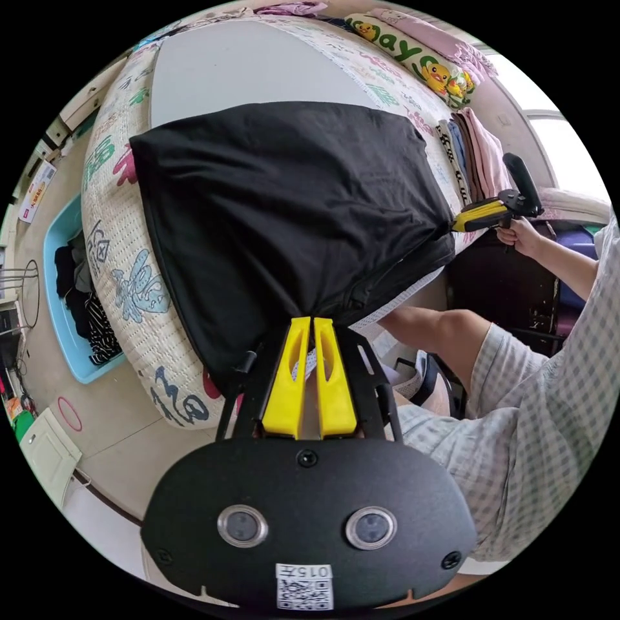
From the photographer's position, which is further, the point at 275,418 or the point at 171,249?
the point at 171,249

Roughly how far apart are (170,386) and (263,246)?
20.3 centimetres

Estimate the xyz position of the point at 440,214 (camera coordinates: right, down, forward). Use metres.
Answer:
(0.286, -0.224, 0.310)

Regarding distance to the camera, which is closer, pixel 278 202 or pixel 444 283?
pixel 278 202

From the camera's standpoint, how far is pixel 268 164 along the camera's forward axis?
0.17 meters

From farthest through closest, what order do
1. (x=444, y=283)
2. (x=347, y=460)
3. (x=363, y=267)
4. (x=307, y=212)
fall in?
(x=444, y=283)
(x=363, y=267)
(x=307, y=212)
(x=347, y=460)

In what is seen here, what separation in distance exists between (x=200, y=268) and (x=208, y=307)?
0.140 ft

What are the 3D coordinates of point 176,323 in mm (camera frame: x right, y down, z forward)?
(-158, 11, 176)

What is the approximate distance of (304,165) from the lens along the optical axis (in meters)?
0.19

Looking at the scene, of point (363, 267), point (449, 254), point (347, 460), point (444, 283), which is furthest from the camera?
point (444, 283)

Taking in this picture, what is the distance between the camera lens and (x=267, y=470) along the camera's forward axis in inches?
1.62

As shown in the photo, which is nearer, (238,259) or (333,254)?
(238,259)

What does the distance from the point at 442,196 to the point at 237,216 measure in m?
0.50

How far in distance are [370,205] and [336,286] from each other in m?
0.14

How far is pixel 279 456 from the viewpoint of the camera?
0.04 m

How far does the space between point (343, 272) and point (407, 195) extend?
0.682ft

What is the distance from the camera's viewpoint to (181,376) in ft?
0.58

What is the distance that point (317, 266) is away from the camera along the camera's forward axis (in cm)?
21.4

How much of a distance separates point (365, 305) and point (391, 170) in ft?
0.81

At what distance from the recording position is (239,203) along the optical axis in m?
0.17

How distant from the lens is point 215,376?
0.18 m

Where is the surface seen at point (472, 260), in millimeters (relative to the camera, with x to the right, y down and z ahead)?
(1111, -376, 933)

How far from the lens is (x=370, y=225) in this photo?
0.773ft
